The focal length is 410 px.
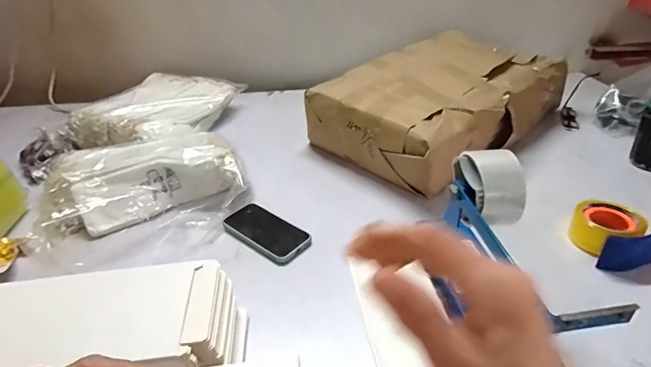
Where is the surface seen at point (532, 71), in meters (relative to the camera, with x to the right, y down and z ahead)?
(0.475, -0.256, 0.935)

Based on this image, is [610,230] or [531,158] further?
[531,158]

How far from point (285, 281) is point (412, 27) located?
1.22 m

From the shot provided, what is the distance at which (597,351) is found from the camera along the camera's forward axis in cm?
49.9

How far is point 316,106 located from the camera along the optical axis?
0.88m

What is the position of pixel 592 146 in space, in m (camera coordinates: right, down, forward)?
(0.609, -0.084, 0.931)

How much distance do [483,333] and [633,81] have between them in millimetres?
1159

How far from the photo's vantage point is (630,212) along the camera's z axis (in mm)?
641

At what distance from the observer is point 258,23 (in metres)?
1.24

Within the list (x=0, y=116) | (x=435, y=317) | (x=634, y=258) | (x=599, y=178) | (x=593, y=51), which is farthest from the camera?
(x=593, y=51)

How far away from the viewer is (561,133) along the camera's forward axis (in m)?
0.99

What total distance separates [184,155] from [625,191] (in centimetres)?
84.9

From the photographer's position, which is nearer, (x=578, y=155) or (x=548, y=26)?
(x=578, y=155)

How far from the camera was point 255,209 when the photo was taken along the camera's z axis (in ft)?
2.48

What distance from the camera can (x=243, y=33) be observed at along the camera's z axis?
4.092ft

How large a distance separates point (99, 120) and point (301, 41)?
0.68 m

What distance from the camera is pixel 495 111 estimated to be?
78.8 centimetres

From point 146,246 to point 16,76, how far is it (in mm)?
843

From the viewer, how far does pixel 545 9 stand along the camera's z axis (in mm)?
1430

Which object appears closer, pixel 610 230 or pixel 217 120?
pixel 610 230

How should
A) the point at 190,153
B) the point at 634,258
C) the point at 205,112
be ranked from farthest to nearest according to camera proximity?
the point at 205,112 → the point at 190,153 → the point at 634,258

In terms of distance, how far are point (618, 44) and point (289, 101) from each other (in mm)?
1071

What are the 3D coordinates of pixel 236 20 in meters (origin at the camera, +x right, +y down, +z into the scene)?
(-0.267, -0.489, 1.225)
